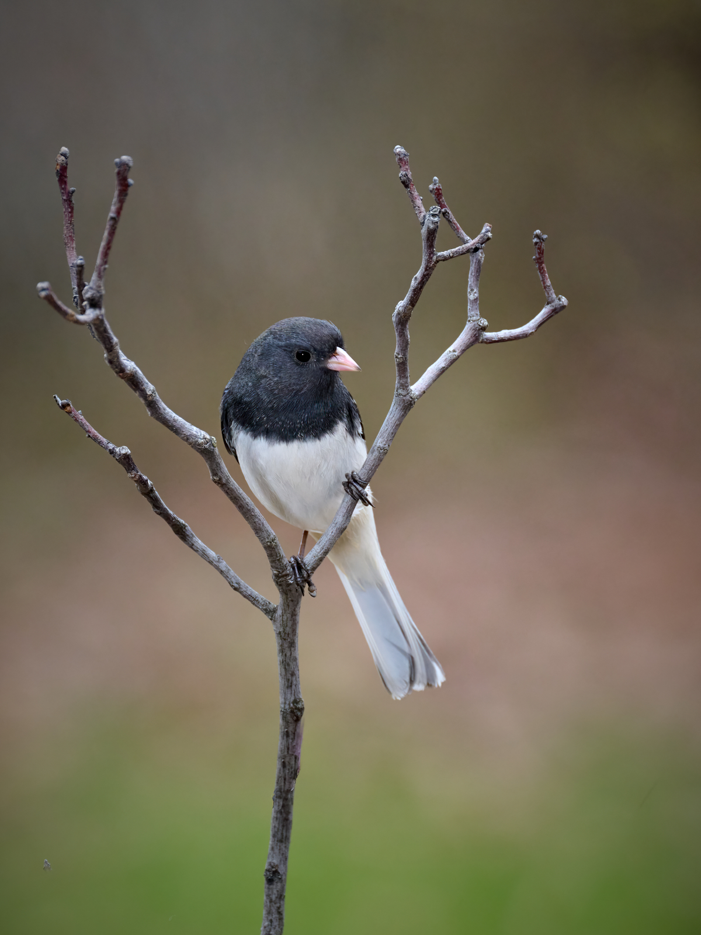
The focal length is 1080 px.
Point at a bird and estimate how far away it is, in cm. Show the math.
Pixel: (309, 474)
Endpoints: (261, 334), (410, 690)
Span in the image = √((410 − 261)² + (690 − 334)²) = 386 px
Physical span ≈ 13.3 cm
Depth = focal length × physical span ÷ span in the image = 1080 × 13.3 ÷ 386 = 37.2 cm
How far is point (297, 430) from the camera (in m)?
0.358
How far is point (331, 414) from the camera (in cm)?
36.3
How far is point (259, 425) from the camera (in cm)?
36.3
